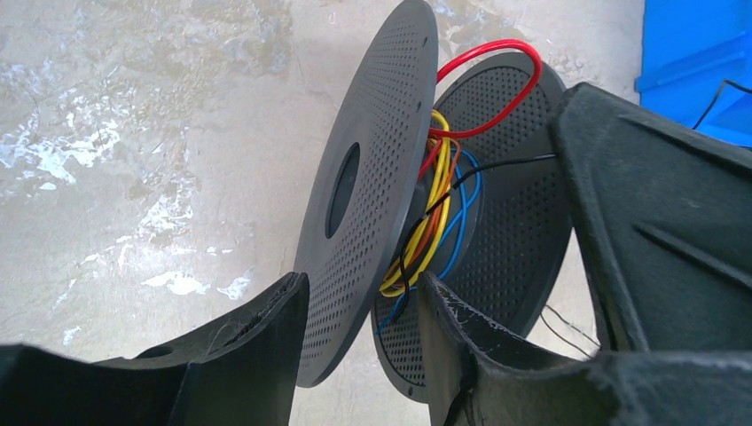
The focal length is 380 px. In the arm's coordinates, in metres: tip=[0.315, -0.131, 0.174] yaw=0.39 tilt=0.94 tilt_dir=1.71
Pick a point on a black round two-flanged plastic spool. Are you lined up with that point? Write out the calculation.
Black round two-flanged plastic spool: at (502, 275)
Spot straight below the gripper: (361, 280)
Gap right in the picture ≈ 0.060 m
Gap up in the picture ≈ 0.000 m
Picture right, in the arm's axes = (cos(yaw), sin(yaw)) = (cos(0.39), sin(0.39)) = (0.925, 0.380)
Picture up, in the arm's axes = (-sin(yaw), cos(yaw)) = (-0.380, 0.925)
Move = gap right × picture right + gap up × picture up = 0.060 × (0.925, 0.380) + 0.000 × (-0.380, 0.925) = (0.056, 0.023) m
Target = tip + move = (0.315, -0.131) + (0.056, 0.023) = (0.371, -0.108) m
Length of the move = √(0.056² + 0.023²) = 0.061 m
Lined up (within 0.02 m)? 0.061 ≥ 0.02, so no
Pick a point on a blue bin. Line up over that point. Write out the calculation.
Blue bin: at (695, 31)
Spot straight below the gripper: (361, 280)
Gap right in the picture ≈ 0.364 m
Gap up in the picture ≈ 0.219 m
Picture right, in the arm's axes = (cos(yaw), sin(yaw)) = (cos(0.39), sin(0.39)) = (0.925, 0.380)
Picture up, in the arm's axes = (-sin(yaw), cos(yaw)) = (-0.380, 0.925)
Move = gap right × picture right + gap up × picture up = 0.364 × (0.925, 0.380) + 0.219 × (-0.380, 0.925) = (0.253, 0.341) m
Target = tip + move = (0.315, -0.131) + (0.253, 0.341) = (0.568, 0.210) m
Length of the move = √(0.253² + 0.341²) = 0.425 m
Lined up to begin with (within 0.02 m)? 0.425 ≥ 0.02, so no
